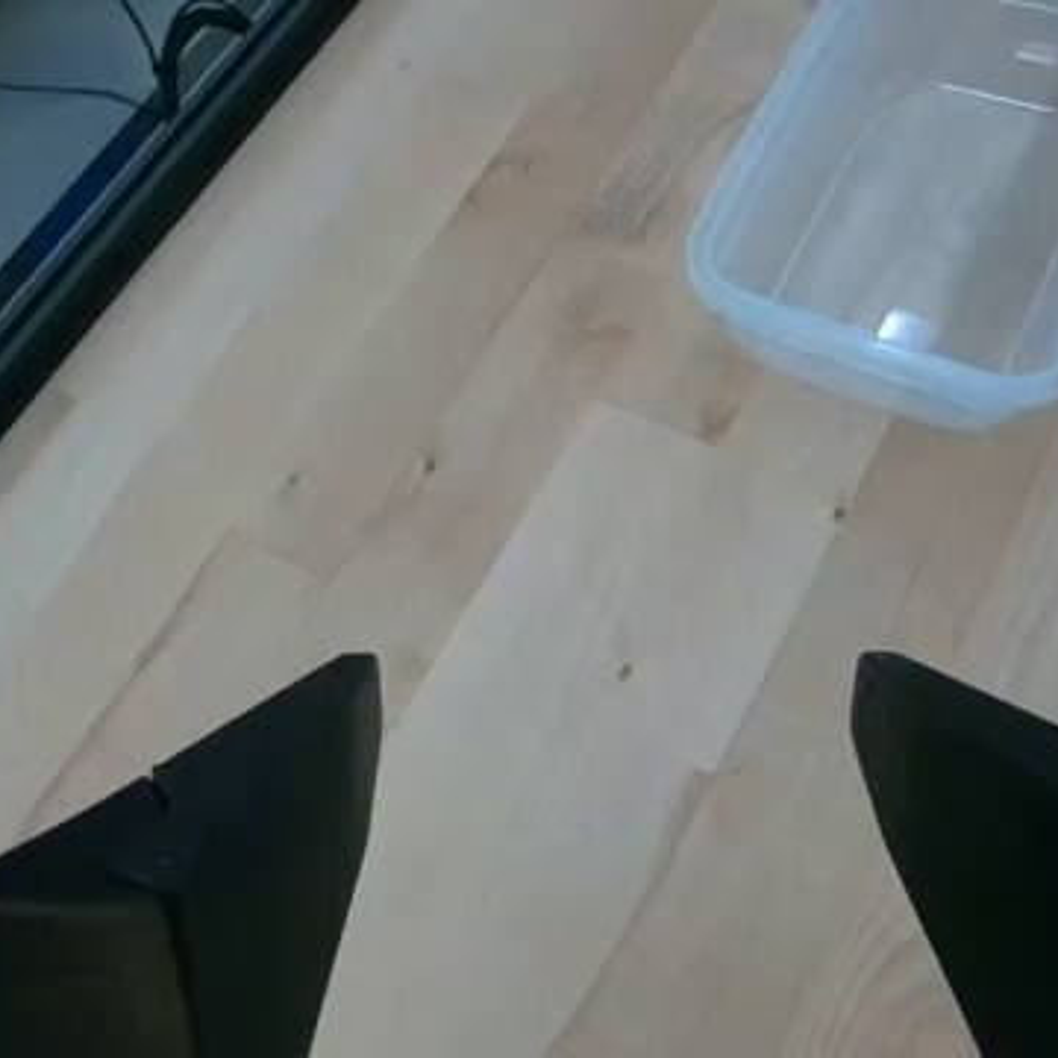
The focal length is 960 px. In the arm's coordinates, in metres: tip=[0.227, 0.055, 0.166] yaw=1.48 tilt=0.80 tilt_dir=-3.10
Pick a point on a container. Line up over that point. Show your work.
Container: at (930, 221)
Where the gripper would land: (662, 871)
Error right in the picture ≈ 0.109 m
Error up in the picture ≈ 0.219 m
Picture right, in the arm's axes = (cos(yaw), sin(yaw)) = (cos(1.48), sin(1.48)) = (0.091, 0.996)
Picture up, in the arm's axes = (-sin(yaw), cos(yaw)) = (-0.996, 0.091)
Move = error right × picture right + error up × picture up = 0.109 × (0.091, 0.996) + 0.219 × (-0.996, 0.091) = (-0.208, 0.128) m
New position = tip + move = (0.227, 0.055) + (-0.208, 0.128) = (0.019, 0.183) m
Distance to move = √((-0.208)² + 0.128²) = 0.244 m
Lined up already (within 0.02 m)? 0.244 ≥ 0.02, so no
